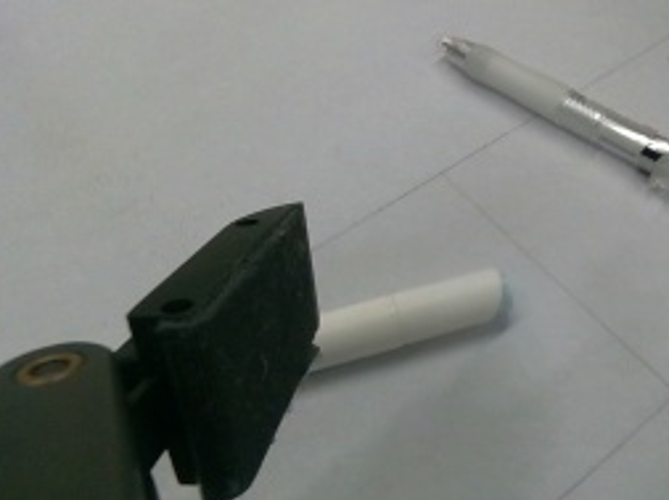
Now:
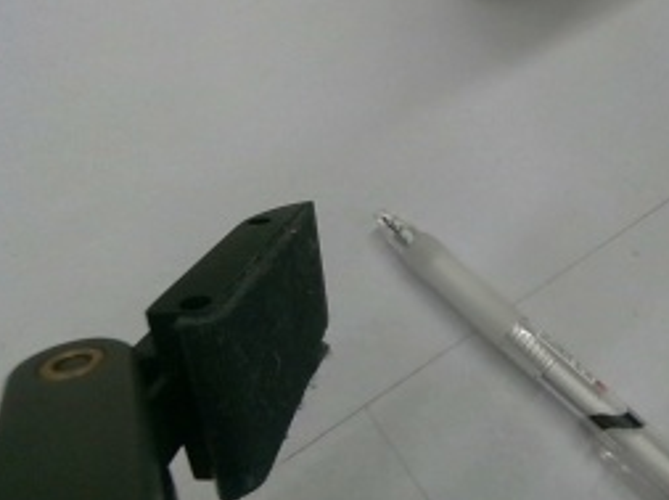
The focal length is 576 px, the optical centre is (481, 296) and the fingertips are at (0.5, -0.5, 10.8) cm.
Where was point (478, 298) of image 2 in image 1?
[532, 86]
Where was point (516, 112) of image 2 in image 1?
out of view
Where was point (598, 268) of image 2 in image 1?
[638, 70]
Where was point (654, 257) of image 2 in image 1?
out of view
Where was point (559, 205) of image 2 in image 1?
[596, 31]
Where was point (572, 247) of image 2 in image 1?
[612, 58]
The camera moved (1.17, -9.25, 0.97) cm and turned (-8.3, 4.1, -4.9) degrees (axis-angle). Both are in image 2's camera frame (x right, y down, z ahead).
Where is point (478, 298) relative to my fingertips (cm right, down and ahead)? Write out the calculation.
Match in image 1: (532, 86)
Lens distortion: small
Without the rotation = (532, 86) rotated by (8.3, -4.1, 4.9) degrees = (515, -9)
Shift in y = -9 - 298 = -307 px
Pixels from centre = -9 - 296 = -305 px
Depth = (focal length × move down - pixels from centre × move ahead) / shift = (576 × (-9.25) - (-305) × 0.97) / (-307) = (-5328 - (-295.85)) / (-307) = -5032.15 / (-307) = 16.4 cm
Right of the camera = (x - centre x) × depth / focal length = (478 - 481) × 16.4 / 576 = -0.1 cm
Down from the camera = (y - centre y) × depth / focal length = (298 - 296) × 16.4 / 576 = 0.1 cm
Offset = (right, down, depth) - fingertips = (-0.1, 0.1, 16.4) - (0.5, -0.5, 10.8) = (-0.6, 0.6, 5.6) cm
Between the fingers? no
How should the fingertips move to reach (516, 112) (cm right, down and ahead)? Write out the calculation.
Match in image 1: out of view, so can't triangulate
Depth ≈ 19.9 cm
Right of the camera = (x - centre x) × depth / focal length = (516 - 481) × 19.9 / 576 = 1.2 cm
Down from the camera = (y - centre y) × depth / focal length = (112 - 296) × 19.9 / 576 = -6.4 cm
Offset = (right, down, depth) - fingertips = (1.2, -6.4, 19.9) - (0.5, -0.5, 10.8) = (0.7, -5.9, 9.1) cm
Between the fingers? no
